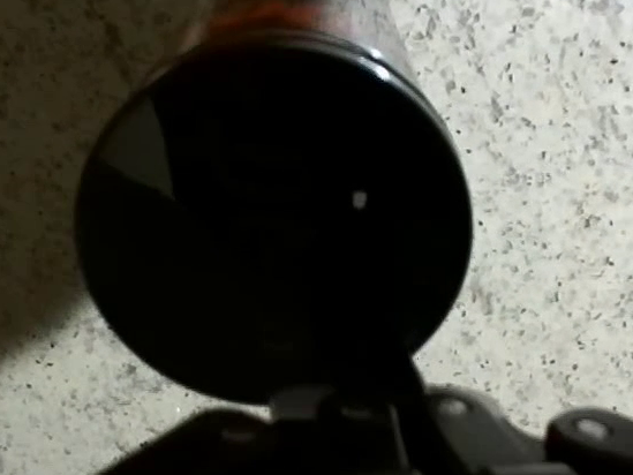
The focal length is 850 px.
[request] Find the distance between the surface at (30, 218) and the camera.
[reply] 39.3 centimeters from the camera.
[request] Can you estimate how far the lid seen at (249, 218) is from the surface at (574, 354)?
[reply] Approximately 29.7 centimeters.
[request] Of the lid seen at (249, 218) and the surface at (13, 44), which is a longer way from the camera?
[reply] Farther: the surface at (13, 44)
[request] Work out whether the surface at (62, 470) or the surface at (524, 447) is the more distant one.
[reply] the surface at (62, 470)
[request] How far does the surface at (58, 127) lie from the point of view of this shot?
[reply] Around 37.5 centimeters.
